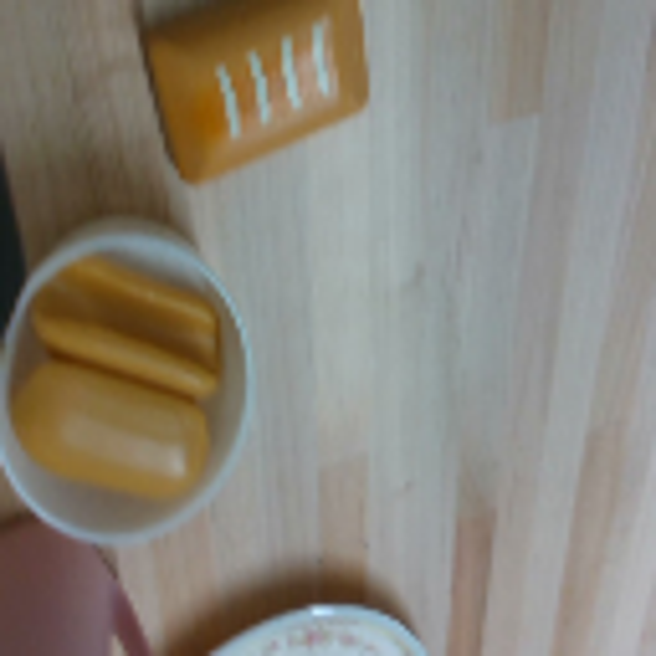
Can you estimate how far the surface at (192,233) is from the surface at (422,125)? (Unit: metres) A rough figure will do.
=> That's roughly 0.12 m.
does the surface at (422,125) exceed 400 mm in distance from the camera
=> No.
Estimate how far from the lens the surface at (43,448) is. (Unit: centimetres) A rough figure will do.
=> 28 cm or so.
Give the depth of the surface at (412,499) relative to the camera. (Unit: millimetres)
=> Maybe 410 mm.
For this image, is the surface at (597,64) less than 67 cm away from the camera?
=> Yes.
